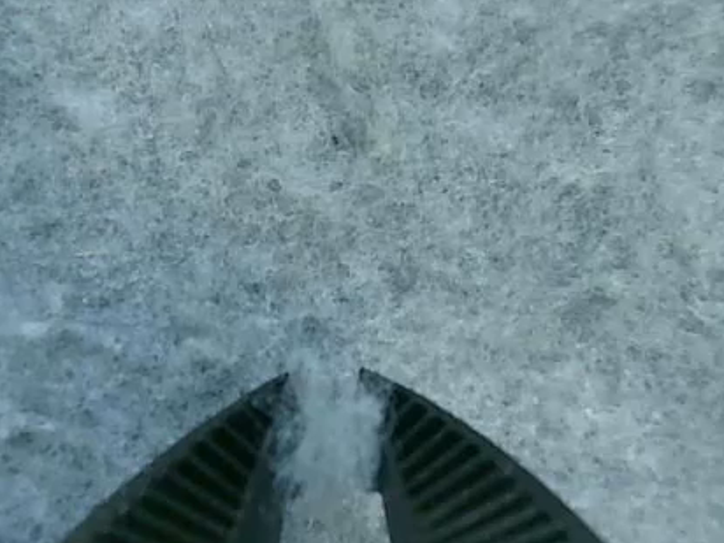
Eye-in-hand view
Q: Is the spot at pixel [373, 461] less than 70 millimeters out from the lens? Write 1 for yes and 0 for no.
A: 0
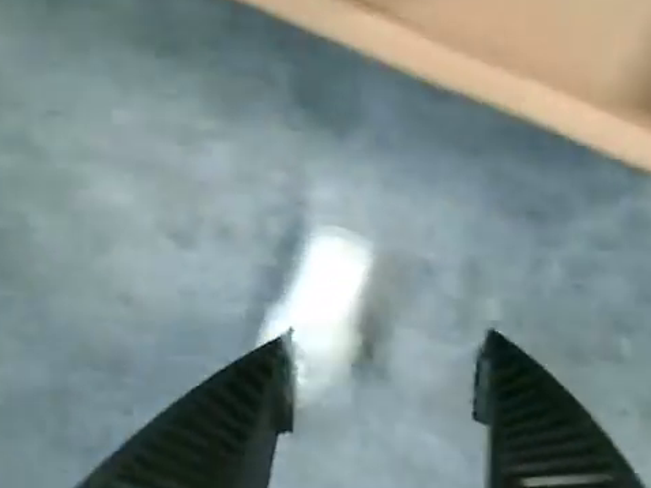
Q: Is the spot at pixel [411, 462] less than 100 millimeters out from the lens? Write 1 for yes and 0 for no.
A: 0
